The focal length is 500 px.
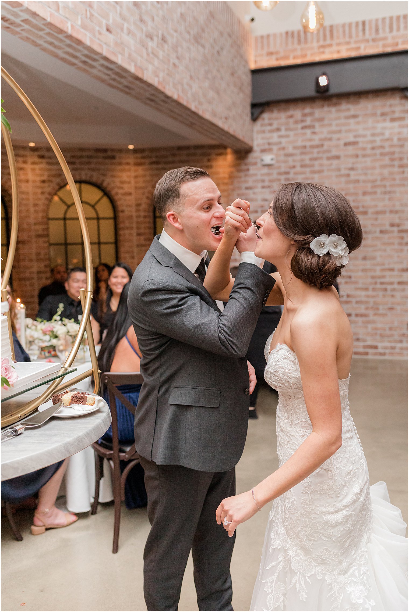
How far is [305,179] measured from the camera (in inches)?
308

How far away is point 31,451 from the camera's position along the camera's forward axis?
1019 mm

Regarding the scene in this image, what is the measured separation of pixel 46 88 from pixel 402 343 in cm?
598

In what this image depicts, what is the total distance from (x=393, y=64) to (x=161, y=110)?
12.3 ft

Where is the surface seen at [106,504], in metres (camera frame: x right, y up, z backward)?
(-0.64, -1.30, -3.25)

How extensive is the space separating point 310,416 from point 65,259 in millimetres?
8060

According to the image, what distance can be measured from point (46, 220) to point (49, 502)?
255 inches

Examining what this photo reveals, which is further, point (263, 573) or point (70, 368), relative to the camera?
point (263, 573)

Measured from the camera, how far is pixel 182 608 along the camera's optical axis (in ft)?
7.39

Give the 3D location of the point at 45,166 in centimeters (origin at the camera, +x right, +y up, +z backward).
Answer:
(-271, 238, -848)

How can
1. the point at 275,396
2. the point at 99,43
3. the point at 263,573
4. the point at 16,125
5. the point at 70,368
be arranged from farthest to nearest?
the point at 16,125 > the point at 275,396 > the point at 99,43 > the point at 263,573 > the point at 70,368

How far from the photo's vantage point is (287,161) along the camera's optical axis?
25.8 feet

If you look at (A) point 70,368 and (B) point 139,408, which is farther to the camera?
(B) point 139,408

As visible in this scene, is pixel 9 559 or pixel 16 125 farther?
pixel 16 125

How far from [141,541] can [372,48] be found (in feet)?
24.0

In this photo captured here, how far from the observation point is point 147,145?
8.53 m

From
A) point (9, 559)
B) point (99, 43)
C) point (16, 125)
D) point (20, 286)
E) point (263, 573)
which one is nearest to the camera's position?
point (263, 573)

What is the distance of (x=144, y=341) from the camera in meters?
1.65

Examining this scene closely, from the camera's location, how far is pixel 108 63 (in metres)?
4.14

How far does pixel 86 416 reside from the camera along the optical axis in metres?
1.28

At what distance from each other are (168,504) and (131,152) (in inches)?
315

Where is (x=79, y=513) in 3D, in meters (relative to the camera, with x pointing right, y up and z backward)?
(-0.79, -1.30, -3.12)

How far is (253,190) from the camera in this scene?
26.5 feet
